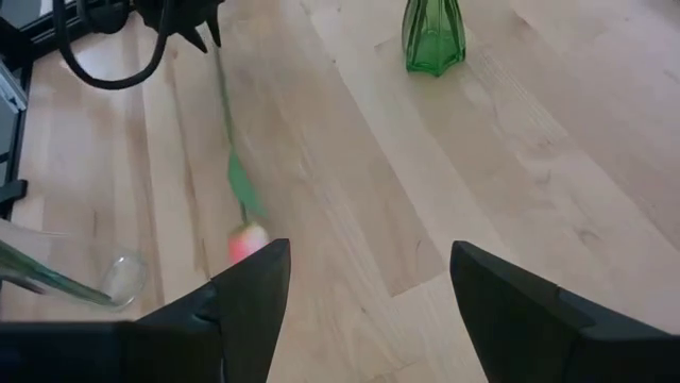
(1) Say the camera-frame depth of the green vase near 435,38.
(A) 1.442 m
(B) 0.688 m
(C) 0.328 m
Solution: C
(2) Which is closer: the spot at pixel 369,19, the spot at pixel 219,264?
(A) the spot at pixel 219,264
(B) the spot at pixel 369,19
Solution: A
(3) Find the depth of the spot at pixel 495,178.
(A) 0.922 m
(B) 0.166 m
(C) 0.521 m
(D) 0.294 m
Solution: D
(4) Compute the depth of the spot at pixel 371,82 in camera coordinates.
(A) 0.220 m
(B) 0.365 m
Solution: B
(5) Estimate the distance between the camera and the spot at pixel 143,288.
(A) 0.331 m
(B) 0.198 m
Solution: A
